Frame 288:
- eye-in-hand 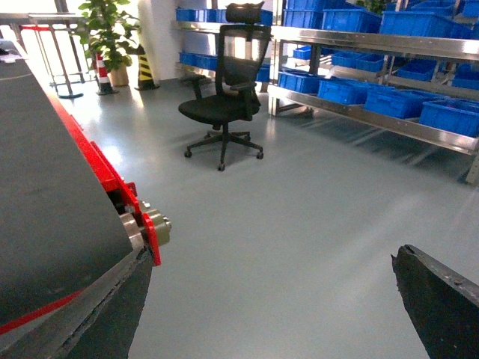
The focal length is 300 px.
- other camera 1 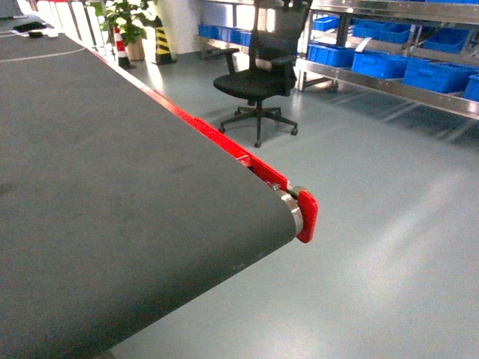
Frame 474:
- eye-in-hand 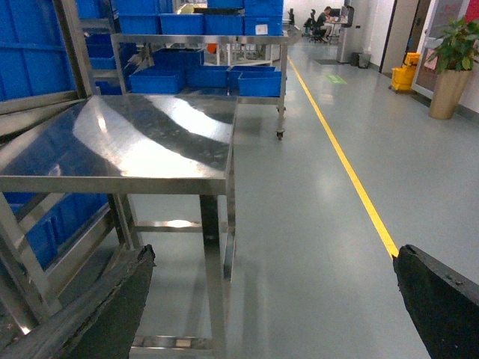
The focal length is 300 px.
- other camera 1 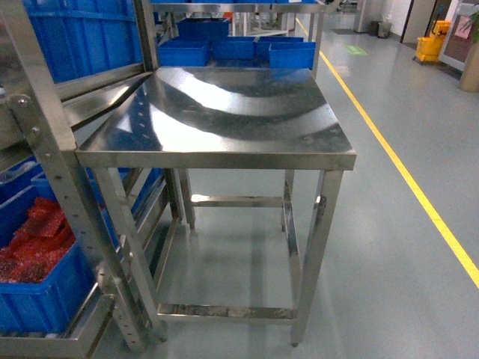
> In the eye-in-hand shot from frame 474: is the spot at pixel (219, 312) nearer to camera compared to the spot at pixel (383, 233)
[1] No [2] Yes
2
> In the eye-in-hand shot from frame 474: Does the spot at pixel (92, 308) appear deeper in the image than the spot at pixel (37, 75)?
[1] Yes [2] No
2
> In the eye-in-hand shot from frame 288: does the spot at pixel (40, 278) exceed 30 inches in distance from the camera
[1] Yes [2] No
2
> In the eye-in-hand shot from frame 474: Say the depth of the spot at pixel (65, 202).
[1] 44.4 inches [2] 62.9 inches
1
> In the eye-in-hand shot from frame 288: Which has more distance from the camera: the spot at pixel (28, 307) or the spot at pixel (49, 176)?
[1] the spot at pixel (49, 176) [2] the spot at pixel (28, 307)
1
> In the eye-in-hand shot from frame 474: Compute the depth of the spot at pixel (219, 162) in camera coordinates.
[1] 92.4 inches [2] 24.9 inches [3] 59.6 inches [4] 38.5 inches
2
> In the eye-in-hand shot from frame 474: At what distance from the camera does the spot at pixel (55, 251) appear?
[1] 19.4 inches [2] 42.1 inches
2
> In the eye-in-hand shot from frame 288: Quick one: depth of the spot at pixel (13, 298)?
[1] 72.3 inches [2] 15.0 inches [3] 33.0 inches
2
